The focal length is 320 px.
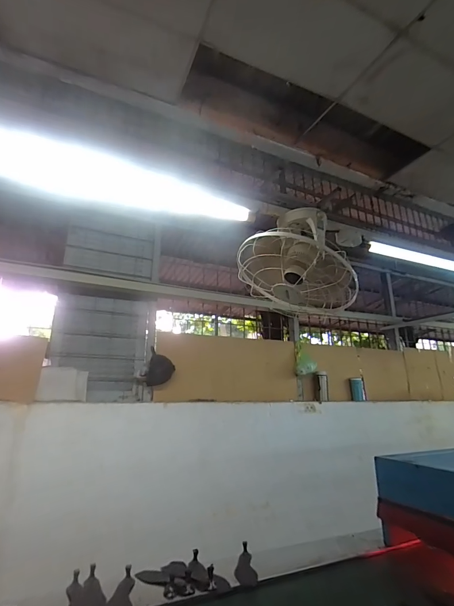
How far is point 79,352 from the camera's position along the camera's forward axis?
1.976 m

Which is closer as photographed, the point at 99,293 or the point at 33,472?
the point at 33,472

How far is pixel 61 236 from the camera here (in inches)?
82.90

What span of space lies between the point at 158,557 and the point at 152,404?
2.761 ft

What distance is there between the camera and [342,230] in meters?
1.350

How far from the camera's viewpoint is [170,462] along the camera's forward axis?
2.037 meters

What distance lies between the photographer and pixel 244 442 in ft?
7.218

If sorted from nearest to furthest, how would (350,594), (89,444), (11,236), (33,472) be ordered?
(350,594)
(33,472)
(89,444)
(11,236)

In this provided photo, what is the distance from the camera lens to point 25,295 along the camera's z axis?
200.0cm

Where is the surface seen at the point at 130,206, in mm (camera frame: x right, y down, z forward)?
(-667, -664, 2236)

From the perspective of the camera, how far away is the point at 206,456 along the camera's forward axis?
211.7 cm

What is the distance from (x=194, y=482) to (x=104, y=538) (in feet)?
1.838

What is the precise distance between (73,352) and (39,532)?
0.906 meters

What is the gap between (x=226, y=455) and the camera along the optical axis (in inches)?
85.01

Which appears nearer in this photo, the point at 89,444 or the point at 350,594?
the point at 350,594

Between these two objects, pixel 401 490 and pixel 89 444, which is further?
pixel 89 444

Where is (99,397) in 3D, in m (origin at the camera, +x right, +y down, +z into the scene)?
(-0.779, 0.576, 1.976)

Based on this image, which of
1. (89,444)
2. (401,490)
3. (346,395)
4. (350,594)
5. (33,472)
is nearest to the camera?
(350,594)

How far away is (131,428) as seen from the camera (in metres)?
1.933

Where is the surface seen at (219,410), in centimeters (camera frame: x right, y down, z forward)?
(-4.9, 72.4, 219.1)

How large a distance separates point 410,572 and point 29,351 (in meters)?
2.039

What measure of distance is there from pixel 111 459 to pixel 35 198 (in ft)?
5.375

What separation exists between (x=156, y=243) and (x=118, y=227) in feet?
0.885
